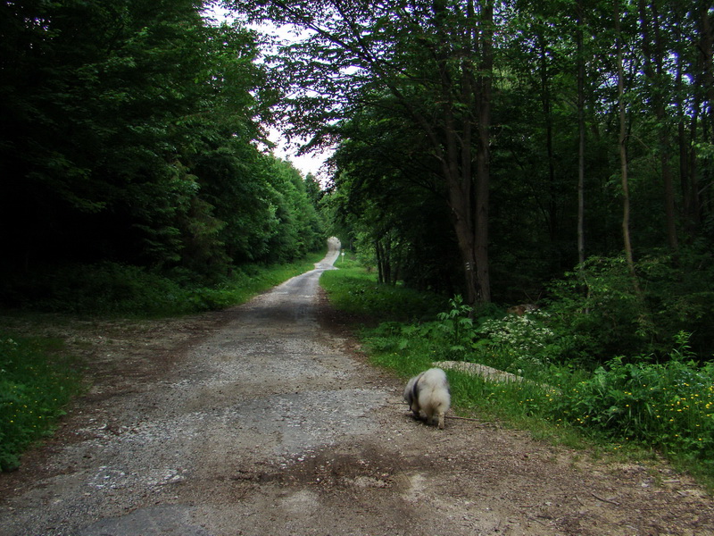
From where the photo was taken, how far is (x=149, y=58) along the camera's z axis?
34.2 ft

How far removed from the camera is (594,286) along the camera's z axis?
28.7 feet

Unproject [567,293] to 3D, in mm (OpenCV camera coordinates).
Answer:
(4884, 589, 10333)

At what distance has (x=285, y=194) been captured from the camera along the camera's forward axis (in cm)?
3456

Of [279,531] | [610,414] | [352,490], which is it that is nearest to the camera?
[279,531]

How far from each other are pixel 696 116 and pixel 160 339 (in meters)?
14.7

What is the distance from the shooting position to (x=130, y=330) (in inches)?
420

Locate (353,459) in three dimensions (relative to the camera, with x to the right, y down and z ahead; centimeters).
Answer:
(-3, 174, 409)

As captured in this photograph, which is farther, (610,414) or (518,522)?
(610,414)

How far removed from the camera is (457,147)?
13387 millimetres

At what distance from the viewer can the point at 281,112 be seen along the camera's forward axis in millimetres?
12356

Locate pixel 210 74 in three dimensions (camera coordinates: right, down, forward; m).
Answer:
(-3.79, -5.00, 11.70)

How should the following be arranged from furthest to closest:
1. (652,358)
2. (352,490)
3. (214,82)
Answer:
(214,82) → (652,358) → (352,490)

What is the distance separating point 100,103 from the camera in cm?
960

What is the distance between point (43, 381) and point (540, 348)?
8.10 meters

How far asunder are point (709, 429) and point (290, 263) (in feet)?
164

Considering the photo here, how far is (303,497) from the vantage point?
3.43 m

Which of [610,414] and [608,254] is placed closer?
[610,414]

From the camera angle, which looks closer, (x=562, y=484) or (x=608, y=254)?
(x=562, y=484)

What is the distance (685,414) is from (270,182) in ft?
61.8

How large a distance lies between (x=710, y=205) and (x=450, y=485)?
16.5 m

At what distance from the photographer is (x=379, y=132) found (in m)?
13.4

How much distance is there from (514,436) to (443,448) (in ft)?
2.86
